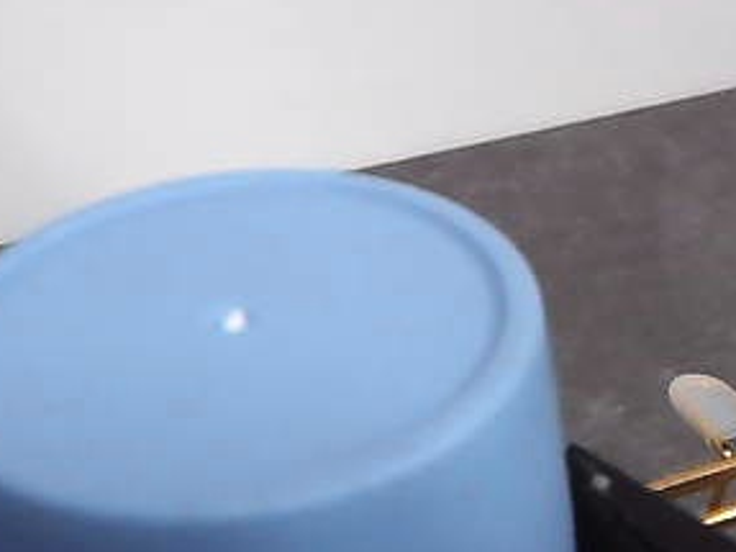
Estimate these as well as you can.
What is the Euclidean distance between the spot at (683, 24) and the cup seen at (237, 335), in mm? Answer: 755 mm.
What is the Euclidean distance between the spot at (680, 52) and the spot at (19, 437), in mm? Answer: 778 mm.
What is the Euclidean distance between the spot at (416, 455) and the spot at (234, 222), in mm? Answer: 34 mm.
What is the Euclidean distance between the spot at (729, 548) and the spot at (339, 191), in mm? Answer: 48 mm.
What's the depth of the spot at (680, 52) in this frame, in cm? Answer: 81.3 cm.
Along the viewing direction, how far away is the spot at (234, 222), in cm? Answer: 11.2 cm.
